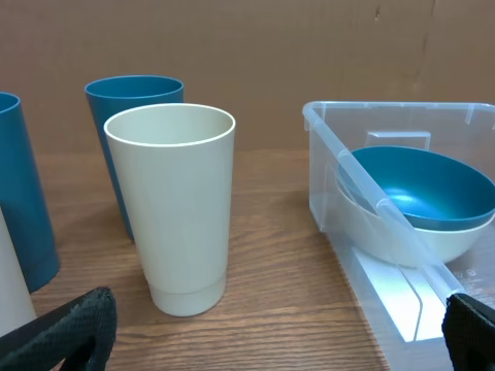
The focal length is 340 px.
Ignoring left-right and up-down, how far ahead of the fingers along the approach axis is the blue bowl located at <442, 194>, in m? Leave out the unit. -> 0.292
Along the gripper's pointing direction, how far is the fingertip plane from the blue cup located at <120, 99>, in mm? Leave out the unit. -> 218
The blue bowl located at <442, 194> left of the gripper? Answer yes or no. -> No.
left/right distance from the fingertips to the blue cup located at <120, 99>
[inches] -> 5.5 to the left
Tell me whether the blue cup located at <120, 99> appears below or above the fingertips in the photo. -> Above.
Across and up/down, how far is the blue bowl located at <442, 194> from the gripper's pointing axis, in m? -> 0.195 to the right / 0.116 down
